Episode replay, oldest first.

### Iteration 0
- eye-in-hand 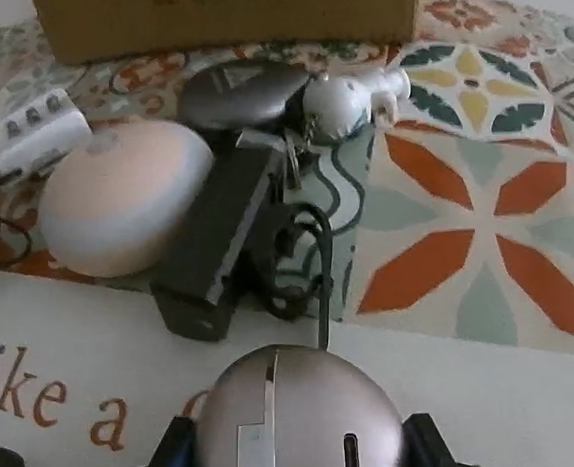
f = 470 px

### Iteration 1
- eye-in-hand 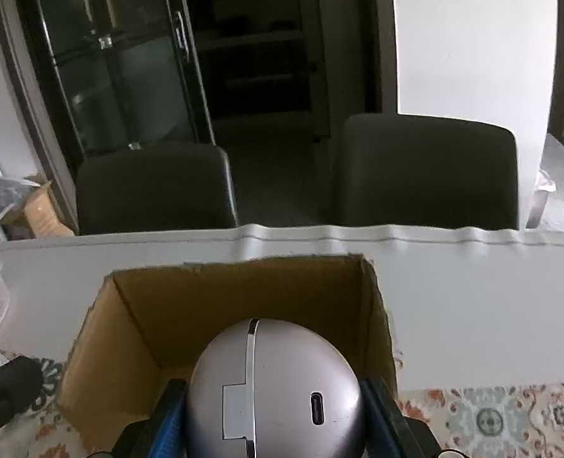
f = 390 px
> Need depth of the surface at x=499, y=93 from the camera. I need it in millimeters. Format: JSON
{"result_mm": 1190}
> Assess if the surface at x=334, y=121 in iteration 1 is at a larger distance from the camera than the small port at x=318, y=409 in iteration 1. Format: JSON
{"result": true}
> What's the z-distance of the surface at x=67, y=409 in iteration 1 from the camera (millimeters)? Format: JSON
{"result_mm": 217}
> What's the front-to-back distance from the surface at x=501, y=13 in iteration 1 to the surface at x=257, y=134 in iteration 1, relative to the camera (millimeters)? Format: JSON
{"result_mm": 1975}
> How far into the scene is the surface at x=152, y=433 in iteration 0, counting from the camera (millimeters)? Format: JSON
{"result_mm": 126}
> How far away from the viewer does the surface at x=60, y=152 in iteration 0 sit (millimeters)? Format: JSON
{"result_mm": 197}
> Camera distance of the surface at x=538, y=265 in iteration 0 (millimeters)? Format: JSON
{"result_mm": 149}
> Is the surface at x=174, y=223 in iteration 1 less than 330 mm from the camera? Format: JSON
{"result": false}
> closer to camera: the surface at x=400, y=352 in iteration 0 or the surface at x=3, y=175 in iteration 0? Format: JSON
{"result": "surface at x=400, y=352 in iteration 0"}
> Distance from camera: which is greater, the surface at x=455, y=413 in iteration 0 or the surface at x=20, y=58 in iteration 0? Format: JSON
{"result": "surface at x=20, y=58 in iteration 0"}
